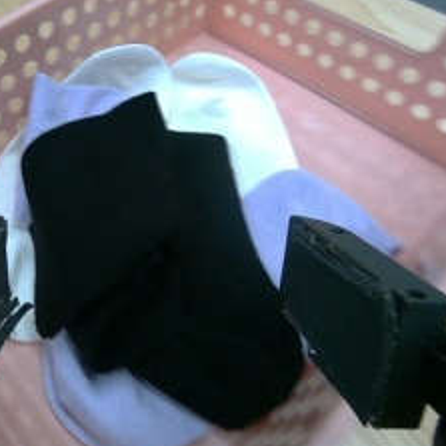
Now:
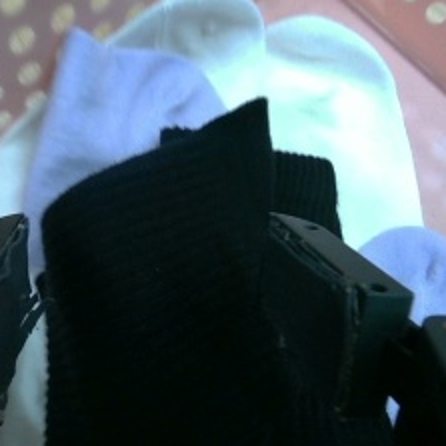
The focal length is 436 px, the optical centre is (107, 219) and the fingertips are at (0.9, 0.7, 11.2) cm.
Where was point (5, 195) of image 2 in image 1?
[9, 187]
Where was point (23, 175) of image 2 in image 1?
[18, 171]
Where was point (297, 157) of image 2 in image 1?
[197, 134]
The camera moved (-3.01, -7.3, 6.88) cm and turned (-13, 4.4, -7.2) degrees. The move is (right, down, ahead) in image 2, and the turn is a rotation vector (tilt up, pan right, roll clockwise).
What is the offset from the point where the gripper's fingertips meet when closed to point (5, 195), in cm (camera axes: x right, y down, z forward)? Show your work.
Same point in image 1: (9, 187)
Lens distortion: small
With the camera's turn undone = (9, 187) rotated by (13, -4.4, 7.2) degrees = (-21, 67)
Shift in y = 67 − 195 = -128 px
Pixels from centre = 67 − 219 = -152 px
Depth = (focal length × move down − pixels from centre × move ahead) / shift = (436 × (-7.3) − (-152) × 6.88) / (-128) = (-3182.8 − (-1045.76)) / (-128) = -2137.04 / (-128) = 16.7 cm
Right of the camera = (x − centre x) × depth / focal length = (5 − 107) × 16.7 / 436 = -3.9 cm
Down from the camera = (y − centre y) × depth / focal length = (195 − 219) × 16.7 / 436 = -0.9 cm
From the fingertips = (right, down, depth) − fingertips = (-3.9, -0.9, 16.7) − (0.9, 0.7, 11.2) = (-4.8, -1.6, 5.5) cm
Between the fingers? no
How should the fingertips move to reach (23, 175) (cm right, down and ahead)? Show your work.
Same point in image 1: (18, 171)
Lens distortion: small
With the camera's turn undone = (18, 171) rotated by (13, -4.4, 7.2) degrees = (-10, 51)
Shift in y = 51 − 175 = -124 px
Pixels from centre = 51 − 219 = -168 px
Depth = (focal length × move down − pixels from centre × move ahead) / shift = (436 × (-7.3) − (-168) × 6.88) / (-124) = (-3182.8 − (-1155.84)) / (-124) = -2026.96 / (-124) = 16.3 cm
Right of the camera = (x − centre x) × depth / focal length = (23 − 107) × 16.3 / 436 = -3.1 cm
Down from the camera = (y − centre y) × depth / focal length = (175 − 219) × 16.3 / 436 = -1.6 cm
From the fingertips = (right, down, depth) − fingertips = (-3.1, -1.6, 16.3) − (0.9, 0.7, 11.2) = (-4.0, -2.3, 5.1) cm
Between the fingers? no
